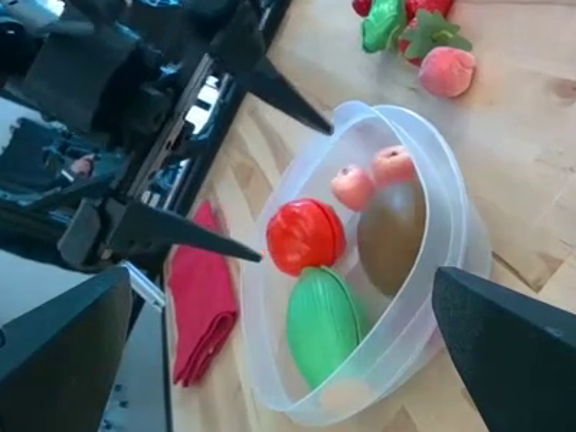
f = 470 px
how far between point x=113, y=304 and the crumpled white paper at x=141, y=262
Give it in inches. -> No crumpled white paper in this image.
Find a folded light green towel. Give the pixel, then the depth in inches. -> Can't see any folded light green towel.
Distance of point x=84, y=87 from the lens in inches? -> 7.9
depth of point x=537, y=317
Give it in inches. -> 3.3
